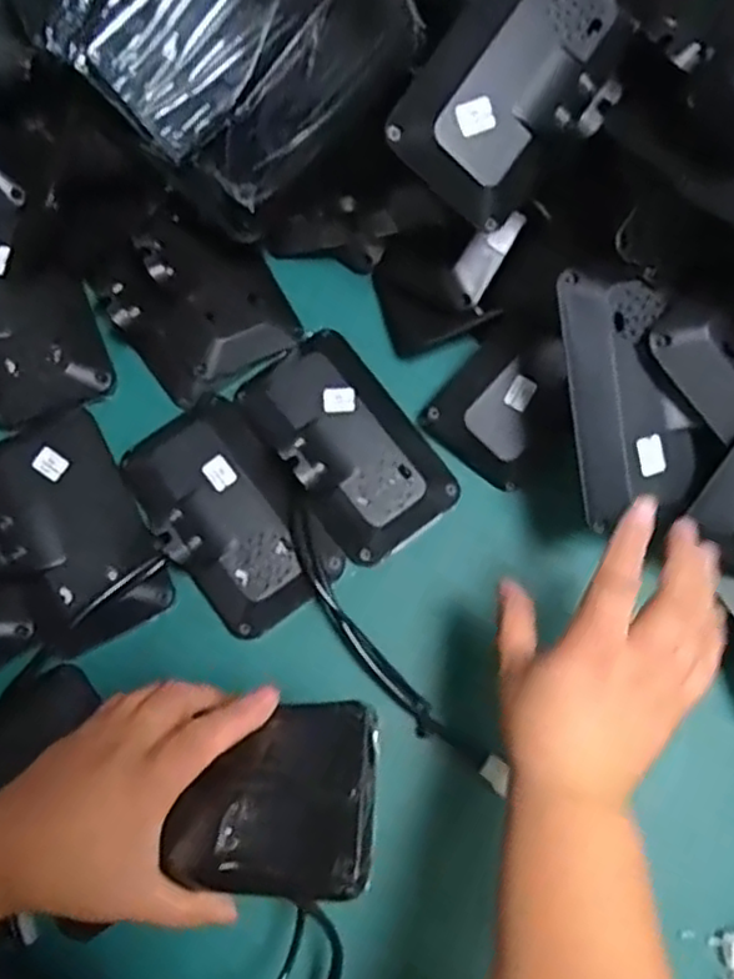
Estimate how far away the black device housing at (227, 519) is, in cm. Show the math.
Edges: (167, 424), (293, 612)
True size ≈ 15.1 cm
Apparent size = √((293 - 167)² + (612 - 424)²) = 226 px
Focal length ≈ 780 px
Depth = focal length × true size / apparent size = 780 × 15.1 / 226 = 52.1 cm
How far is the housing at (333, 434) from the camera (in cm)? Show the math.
Edges: (281, 358), (414, 537)
True size ≈ 15.3 cm
Apparent size = √((414 - 281)² + (537 - 358)²) = 223 px
Depth = focal length × true size / apparent size = 780 × 15.3 / 223 = 53.5 cm
